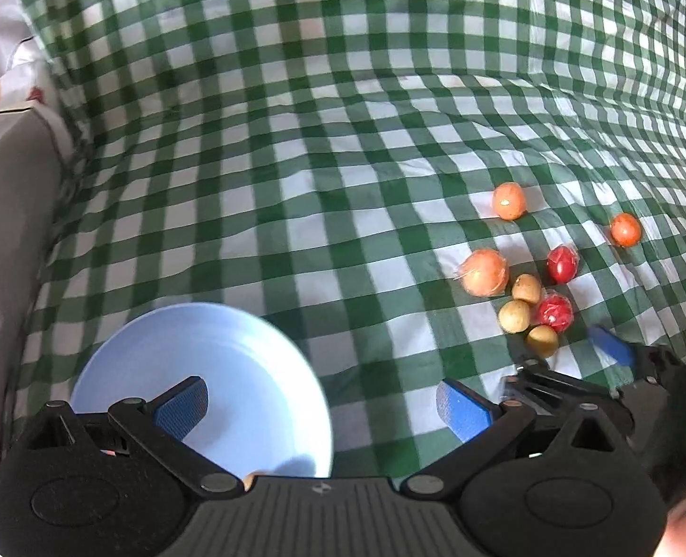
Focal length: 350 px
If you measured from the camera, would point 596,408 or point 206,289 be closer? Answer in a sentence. Comparing point 596,408 and point 206,289, the smaller distance from the camera belongs to point 596,408.
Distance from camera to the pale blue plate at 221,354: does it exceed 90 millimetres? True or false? true
